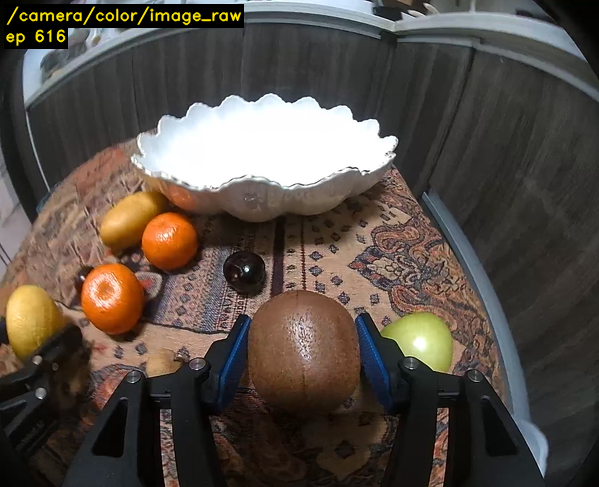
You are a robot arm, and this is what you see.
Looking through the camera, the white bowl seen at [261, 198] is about 5.5 in away.
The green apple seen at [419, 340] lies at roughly 3.7 in from the camera.
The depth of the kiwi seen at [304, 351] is 3.5 in.
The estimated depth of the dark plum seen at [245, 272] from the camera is 5.6 in.
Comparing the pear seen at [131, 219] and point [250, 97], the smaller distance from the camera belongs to the pear seen at [131, 219].
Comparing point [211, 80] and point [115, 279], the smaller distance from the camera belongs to point [115, 279].
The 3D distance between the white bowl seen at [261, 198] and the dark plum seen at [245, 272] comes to 1.9 in.
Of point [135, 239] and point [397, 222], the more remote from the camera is point [397, 222].
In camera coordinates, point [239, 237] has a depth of 7.4 in.
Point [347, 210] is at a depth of 8.9 in.
